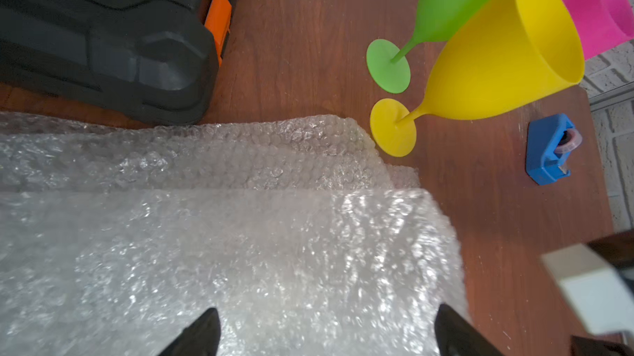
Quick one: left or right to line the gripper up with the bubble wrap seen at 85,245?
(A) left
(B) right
A
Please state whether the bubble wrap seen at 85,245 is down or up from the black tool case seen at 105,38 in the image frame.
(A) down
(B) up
A
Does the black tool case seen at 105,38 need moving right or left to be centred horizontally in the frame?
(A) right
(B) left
A
